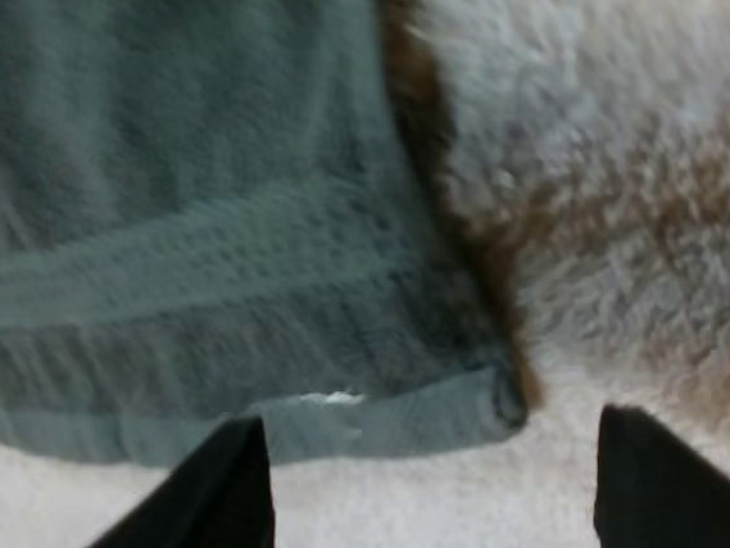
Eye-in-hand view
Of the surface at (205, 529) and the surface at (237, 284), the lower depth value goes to the surface at (205, 529).
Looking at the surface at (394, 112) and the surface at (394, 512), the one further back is the surface at (394, 512).
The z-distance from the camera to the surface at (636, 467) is 9.8 centimetres.
